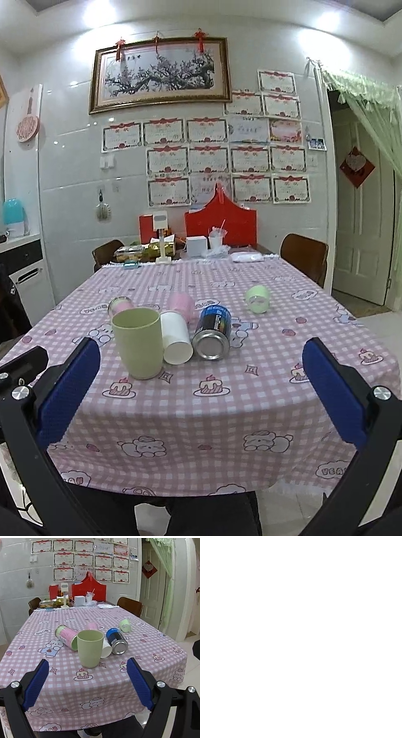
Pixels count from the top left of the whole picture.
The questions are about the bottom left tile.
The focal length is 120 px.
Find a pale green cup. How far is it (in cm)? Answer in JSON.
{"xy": [90, 649], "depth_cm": 32.9}
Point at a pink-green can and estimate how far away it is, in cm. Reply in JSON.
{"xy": [66, 636], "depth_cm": 45.0}
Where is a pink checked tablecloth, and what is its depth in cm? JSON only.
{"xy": [86, 684], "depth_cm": 30.4}
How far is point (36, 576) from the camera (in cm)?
136.2
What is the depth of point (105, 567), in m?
1.507
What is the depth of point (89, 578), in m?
1.328
